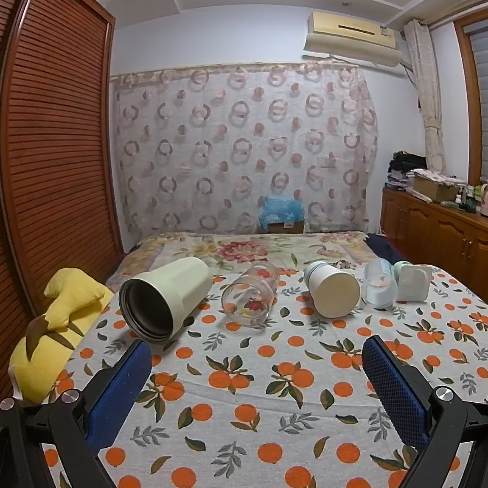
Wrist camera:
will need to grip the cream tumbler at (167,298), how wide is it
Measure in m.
0.079 meters
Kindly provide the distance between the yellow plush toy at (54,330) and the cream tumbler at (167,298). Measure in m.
0.377 meters
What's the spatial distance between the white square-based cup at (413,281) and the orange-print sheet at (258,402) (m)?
0.316 meters
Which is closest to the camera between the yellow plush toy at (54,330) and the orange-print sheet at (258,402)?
The orange-print sheet
